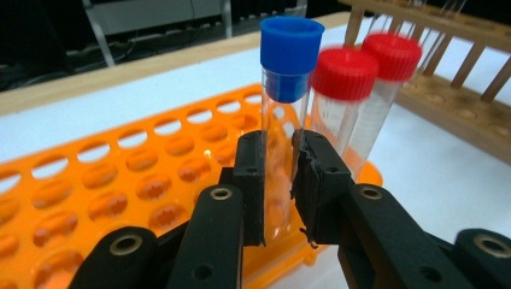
Query: To push the red cap @ (345,72) off the nearer of the photo's left and right edges, which side of it do I poke, left or right?
Result: left
Query: Would turning the camera right swing it away from or toward the red cap @ (345,72)?
Result: toward
